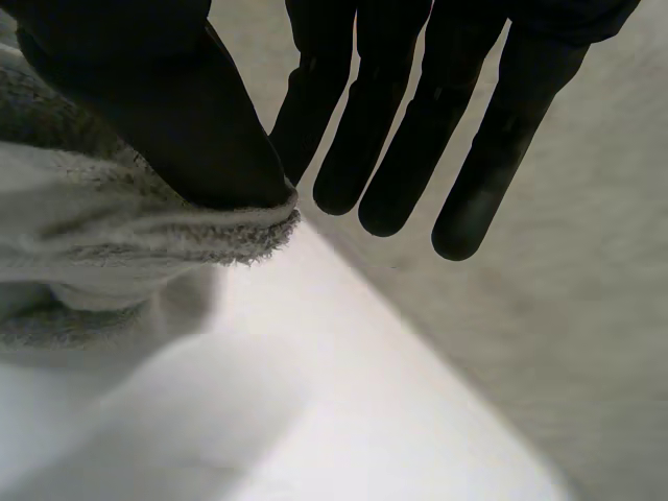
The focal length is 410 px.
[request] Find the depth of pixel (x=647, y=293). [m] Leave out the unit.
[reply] 0.598
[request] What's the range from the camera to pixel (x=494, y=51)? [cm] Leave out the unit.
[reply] 63.5
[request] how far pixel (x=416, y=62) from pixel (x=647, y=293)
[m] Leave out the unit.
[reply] 0.502
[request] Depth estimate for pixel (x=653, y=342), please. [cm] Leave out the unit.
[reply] 60.2
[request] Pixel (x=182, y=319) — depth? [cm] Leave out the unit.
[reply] 34.5
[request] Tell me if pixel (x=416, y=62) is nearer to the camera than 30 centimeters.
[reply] nope
